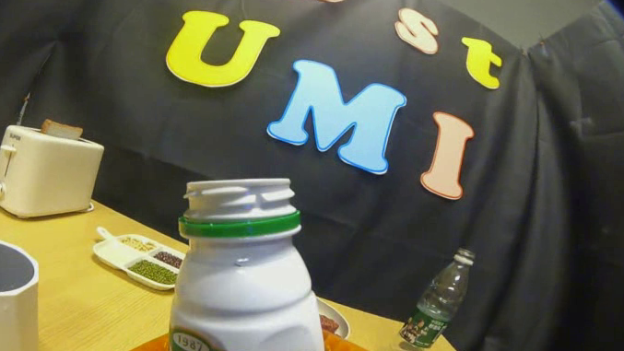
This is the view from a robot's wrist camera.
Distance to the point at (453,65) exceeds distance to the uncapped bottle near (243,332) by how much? about 0.780 meters
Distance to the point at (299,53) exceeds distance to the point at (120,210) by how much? about 0.110 meters
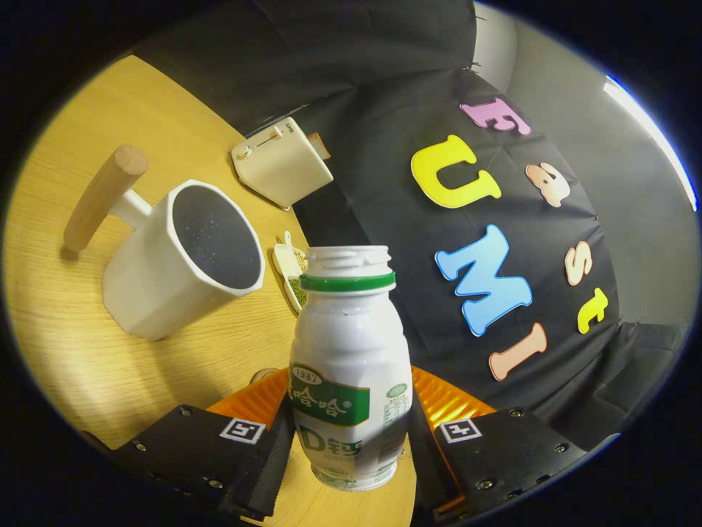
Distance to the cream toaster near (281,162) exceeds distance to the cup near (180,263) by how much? about 0.310 meters
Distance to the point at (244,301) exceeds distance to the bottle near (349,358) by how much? about 0.178 meters
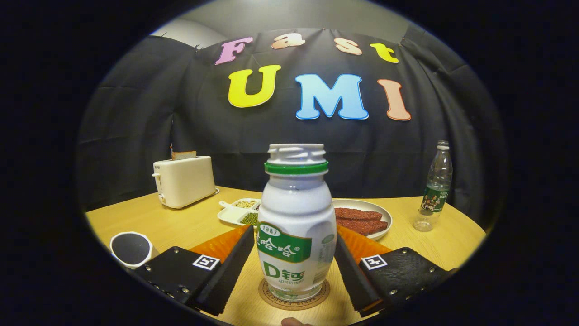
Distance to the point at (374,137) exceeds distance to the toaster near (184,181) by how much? about 0.207 meters
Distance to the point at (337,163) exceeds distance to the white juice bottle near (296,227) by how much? about 0.521 meters
